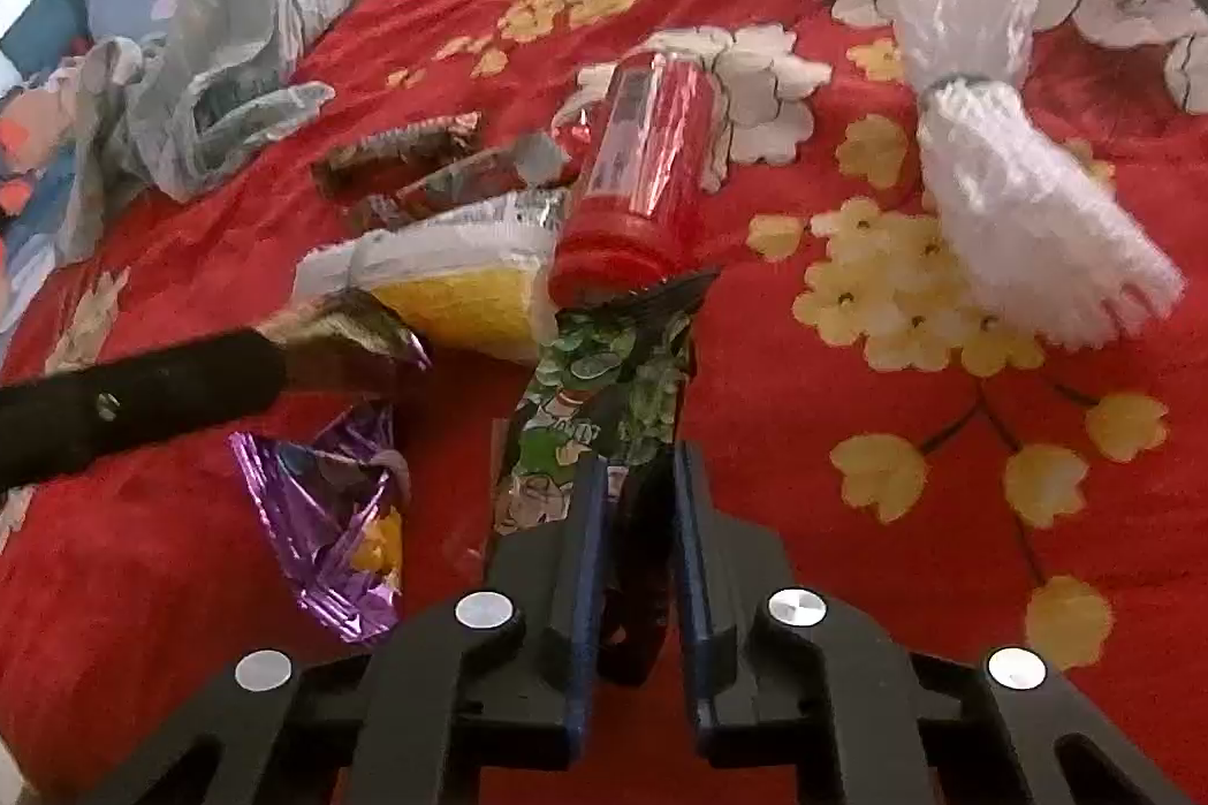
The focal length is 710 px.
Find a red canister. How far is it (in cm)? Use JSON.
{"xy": [642, 172], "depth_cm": 17.8}
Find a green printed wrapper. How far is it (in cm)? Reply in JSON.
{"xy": [607, 379], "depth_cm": 13.8}
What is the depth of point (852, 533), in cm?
12.3
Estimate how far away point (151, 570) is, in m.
0.188
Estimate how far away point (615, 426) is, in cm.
13.0
